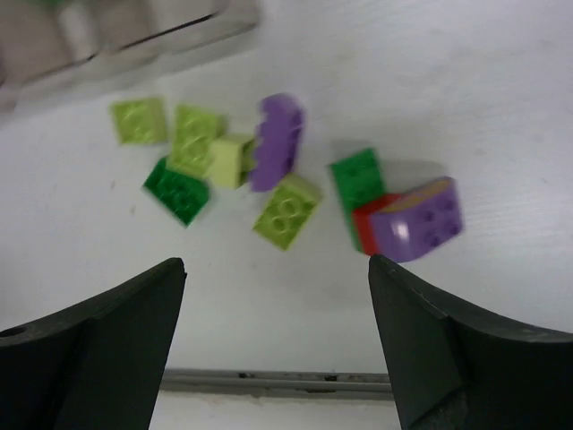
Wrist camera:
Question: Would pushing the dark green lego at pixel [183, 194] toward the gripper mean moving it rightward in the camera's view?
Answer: Yes

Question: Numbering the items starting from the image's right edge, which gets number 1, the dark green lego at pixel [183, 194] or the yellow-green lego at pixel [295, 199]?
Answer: The yellow-green lego

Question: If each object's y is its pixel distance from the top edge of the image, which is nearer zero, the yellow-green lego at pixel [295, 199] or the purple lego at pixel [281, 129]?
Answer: The purple lego

